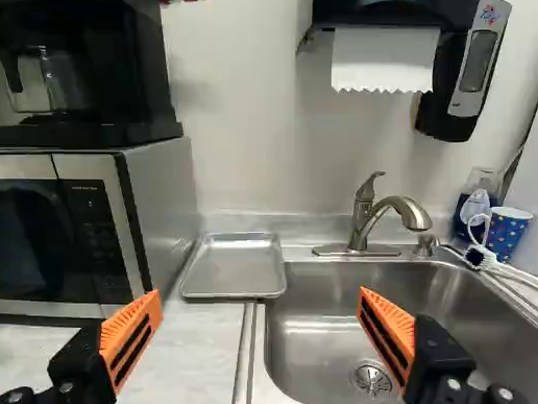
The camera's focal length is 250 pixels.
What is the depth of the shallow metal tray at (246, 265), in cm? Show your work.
Actual size ≈ 24.6 cm
Edges: (189, 265), (283, 265)
Apparent size = 283 - 189 = 94 px
Distance from the camera = focal length * actual size / apparent size = 250 * 24.6 / 94 = 65.4 cm
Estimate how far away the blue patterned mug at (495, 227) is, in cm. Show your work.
Actual size ≈ 11.5 cm
Edges: (486, 246), (507, 207)
Apparent size = sqrt((507 - 486)^2 + (246 - 207)^2) = 44 px
Distance from the camera = focal length * actual size / apparent size = 250 * 11.5 / 44 = 65.3 cm
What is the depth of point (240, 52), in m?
0.630
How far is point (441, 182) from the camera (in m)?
0.758
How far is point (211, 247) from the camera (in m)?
0.773
